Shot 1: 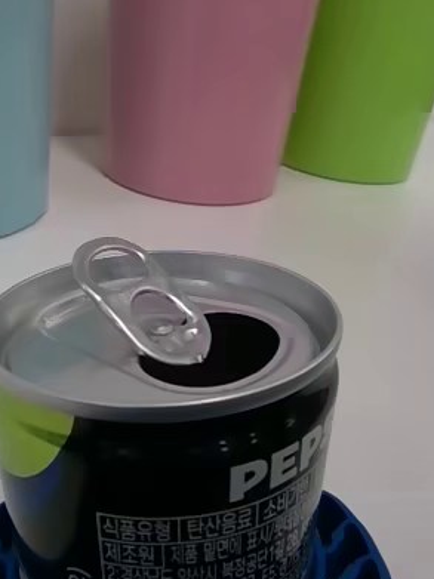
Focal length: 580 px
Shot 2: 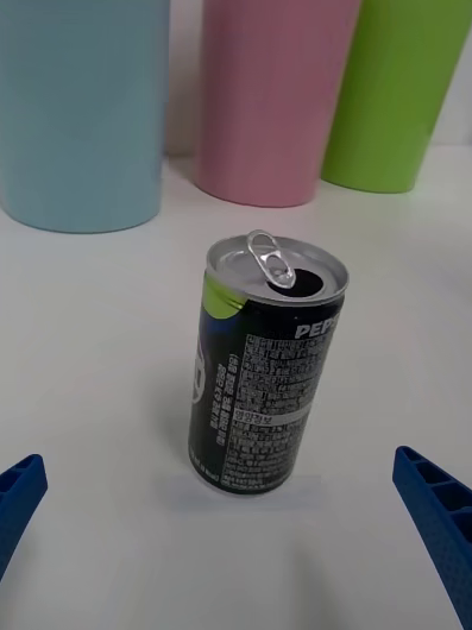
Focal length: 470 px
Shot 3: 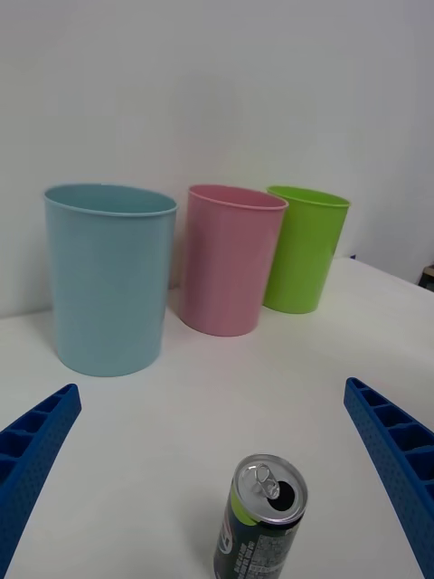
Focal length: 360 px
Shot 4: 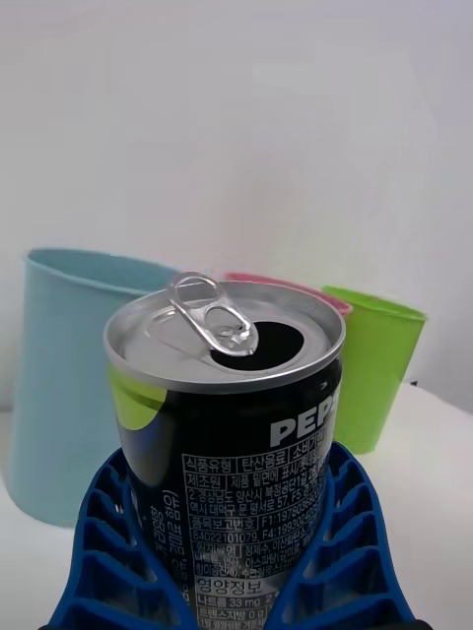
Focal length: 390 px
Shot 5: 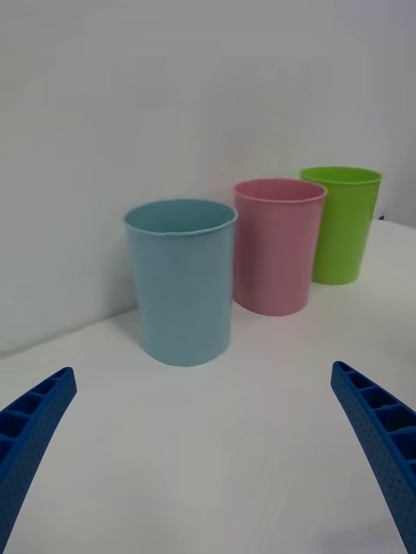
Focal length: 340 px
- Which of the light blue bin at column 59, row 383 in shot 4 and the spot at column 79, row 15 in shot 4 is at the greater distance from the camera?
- The spot at column 79, row 15 in shot 4.
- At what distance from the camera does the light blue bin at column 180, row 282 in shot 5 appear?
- 45.9 cm.
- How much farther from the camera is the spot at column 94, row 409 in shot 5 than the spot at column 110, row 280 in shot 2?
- 11.4 cm.
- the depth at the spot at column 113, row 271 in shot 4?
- 42.5 cm.
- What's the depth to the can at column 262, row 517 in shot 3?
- 22.5 cm.
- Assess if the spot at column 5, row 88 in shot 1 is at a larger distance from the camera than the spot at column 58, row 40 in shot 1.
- No.
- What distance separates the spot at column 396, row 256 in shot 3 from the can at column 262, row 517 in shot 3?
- 125.1 cm.
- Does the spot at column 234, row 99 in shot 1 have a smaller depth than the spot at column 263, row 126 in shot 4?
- Yes.
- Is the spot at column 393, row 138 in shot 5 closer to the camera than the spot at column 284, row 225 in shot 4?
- No.
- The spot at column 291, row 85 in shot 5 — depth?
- 68.6 cm.
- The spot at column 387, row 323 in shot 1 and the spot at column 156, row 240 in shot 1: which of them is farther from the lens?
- The spot at column 156, row 240 in shot 1.
